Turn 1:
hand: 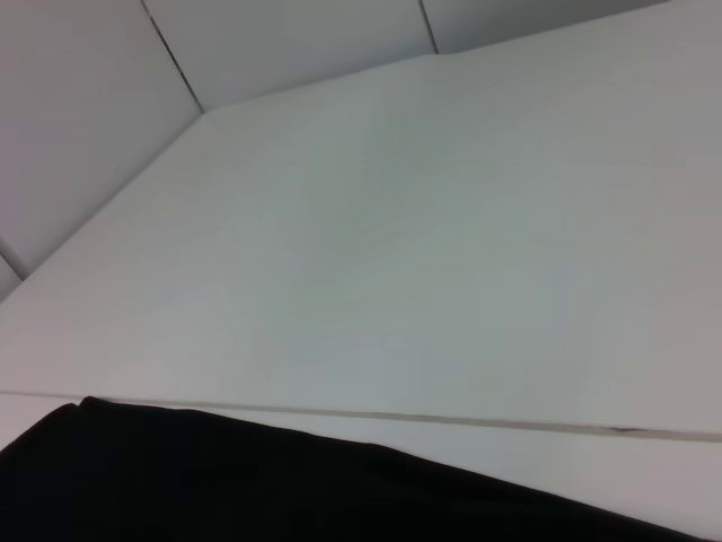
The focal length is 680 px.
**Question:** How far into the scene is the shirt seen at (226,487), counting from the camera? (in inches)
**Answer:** approximately 16.3 inches

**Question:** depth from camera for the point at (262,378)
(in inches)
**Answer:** approximately 19.3 inches

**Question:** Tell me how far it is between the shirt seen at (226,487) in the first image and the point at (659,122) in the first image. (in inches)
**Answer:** approximately 17.1 inches

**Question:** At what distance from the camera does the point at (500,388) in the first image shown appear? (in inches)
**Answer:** approximately 15.6 inches

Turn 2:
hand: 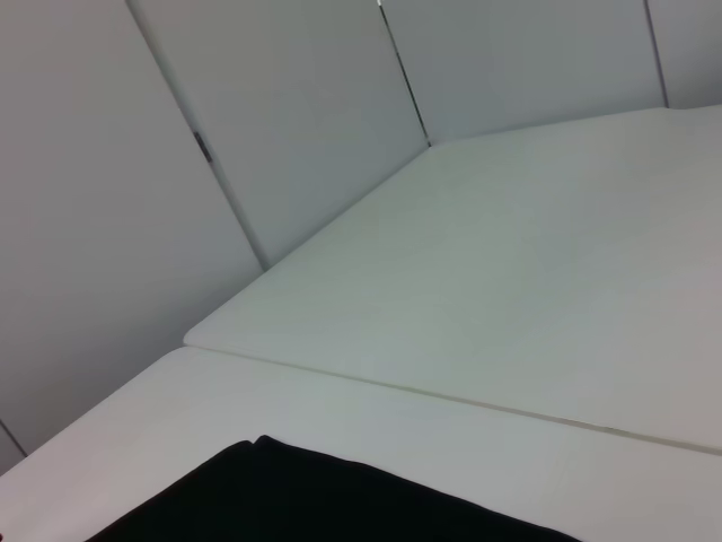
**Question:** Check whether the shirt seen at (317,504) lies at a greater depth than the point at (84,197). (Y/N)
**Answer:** N

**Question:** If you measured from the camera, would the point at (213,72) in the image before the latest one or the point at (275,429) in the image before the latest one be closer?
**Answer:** the point at (275,429) in the image before the latest one

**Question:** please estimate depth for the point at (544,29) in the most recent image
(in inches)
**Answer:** approximately 37.5 inches

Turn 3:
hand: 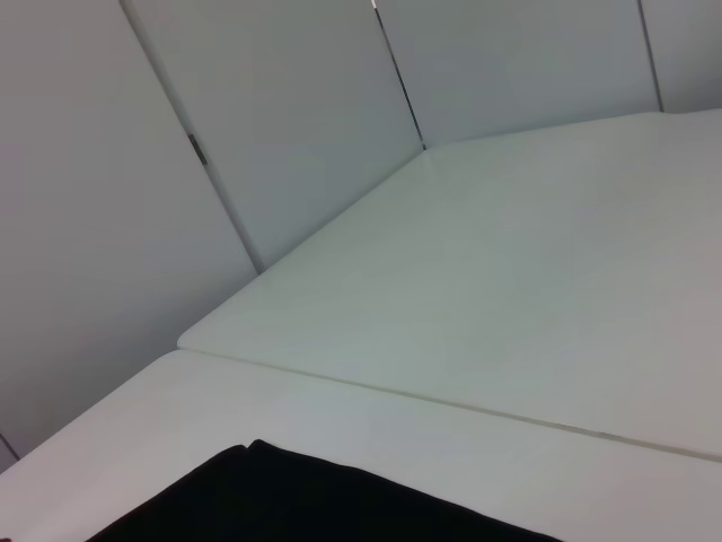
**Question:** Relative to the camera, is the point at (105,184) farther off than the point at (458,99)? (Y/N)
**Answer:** N

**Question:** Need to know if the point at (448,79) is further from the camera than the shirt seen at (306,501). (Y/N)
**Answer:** Y

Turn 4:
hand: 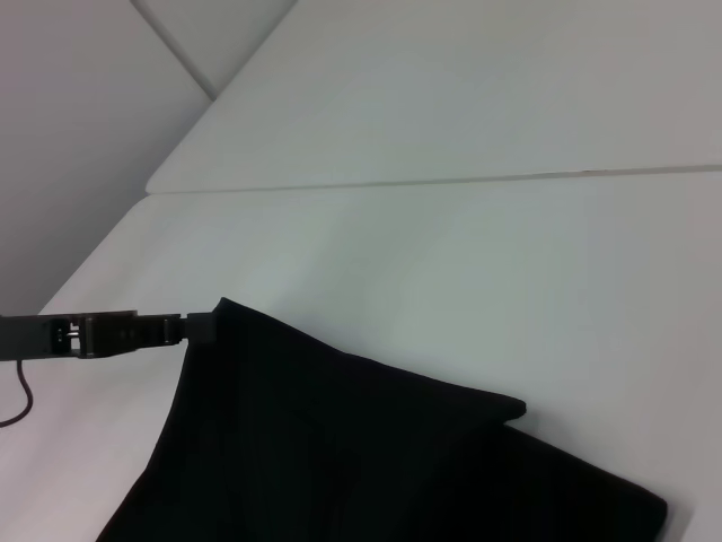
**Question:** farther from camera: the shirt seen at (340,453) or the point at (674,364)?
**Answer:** the shirt seen at (340,453)

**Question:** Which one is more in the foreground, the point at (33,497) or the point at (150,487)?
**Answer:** the point at (150,487)

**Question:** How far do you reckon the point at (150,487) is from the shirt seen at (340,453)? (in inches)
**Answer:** approximately 5.7 inches

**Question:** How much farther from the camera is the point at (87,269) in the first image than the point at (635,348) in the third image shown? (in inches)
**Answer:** 10.5 inches

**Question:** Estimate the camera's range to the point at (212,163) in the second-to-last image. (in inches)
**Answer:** approximately 36.4 inches

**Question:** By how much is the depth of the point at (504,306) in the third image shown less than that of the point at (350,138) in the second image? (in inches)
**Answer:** 17.2 inches

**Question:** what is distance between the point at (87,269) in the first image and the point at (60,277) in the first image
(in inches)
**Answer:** approximately 1.5 inches

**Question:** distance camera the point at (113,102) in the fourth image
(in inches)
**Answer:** approximately 33.8 inches

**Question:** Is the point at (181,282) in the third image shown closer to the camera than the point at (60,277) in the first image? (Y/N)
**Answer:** N

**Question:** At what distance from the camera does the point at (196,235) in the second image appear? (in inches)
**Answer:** approximately 36.7 inches

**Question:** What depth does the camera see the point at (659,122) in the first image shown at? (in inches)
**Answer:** approximately 22.1 inches

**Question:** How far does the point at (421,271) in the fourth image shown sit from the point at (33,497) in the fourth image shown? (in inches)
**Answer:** approximately 13.3 inches

